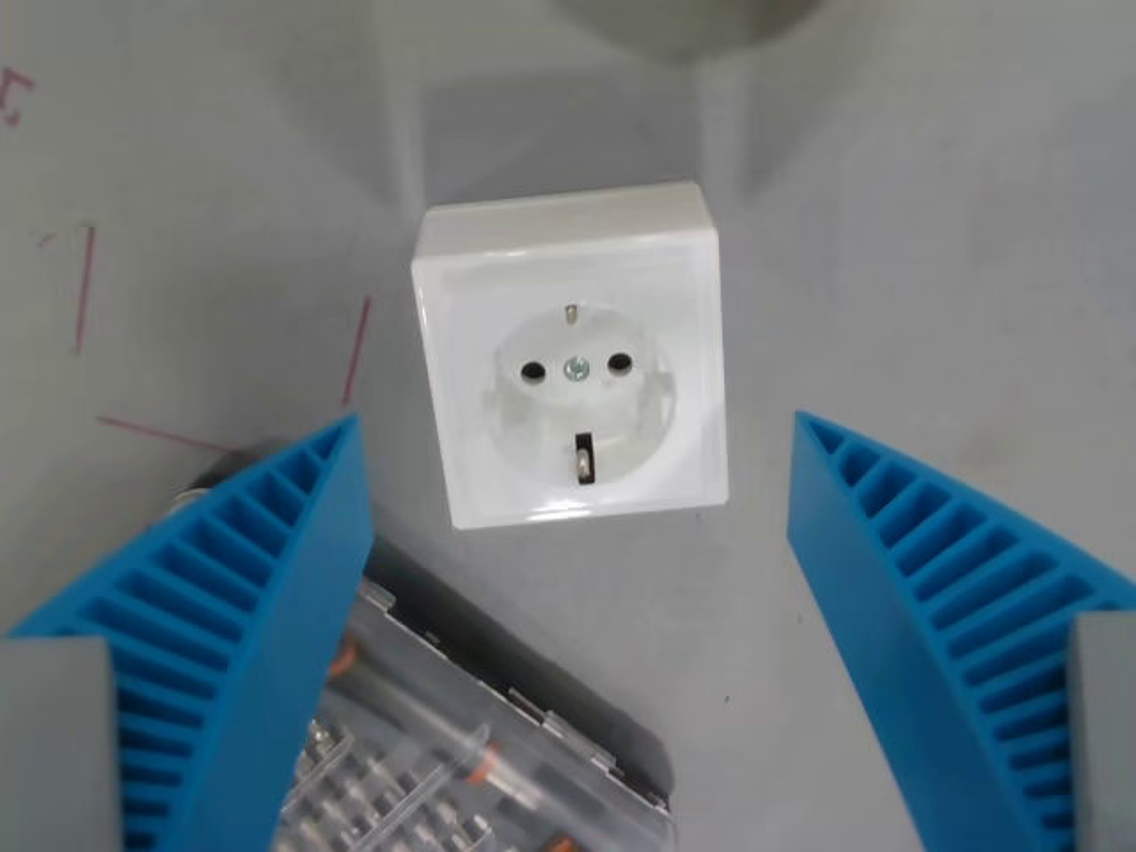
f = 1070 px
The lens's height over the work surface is 25.3 centimeters.
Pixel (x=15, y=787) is 18.8 centimeters above the work surface.
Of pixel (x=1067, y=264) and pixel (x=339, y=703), pixel (x=1067, y=264) is lower.
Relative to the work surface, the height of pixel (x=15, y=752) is 18.5 centimeters.
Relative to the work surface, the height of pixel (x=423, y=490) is 0.0 centimeters.
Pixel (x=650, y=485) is 4.9 centimeters above the work surface.
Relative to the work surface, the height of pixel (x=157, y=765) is 18.1 centimeters.
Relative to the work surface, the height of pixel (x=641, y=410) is 3.8 centimeters.
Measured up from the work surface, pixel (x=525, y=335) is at 4.3 centimeters.
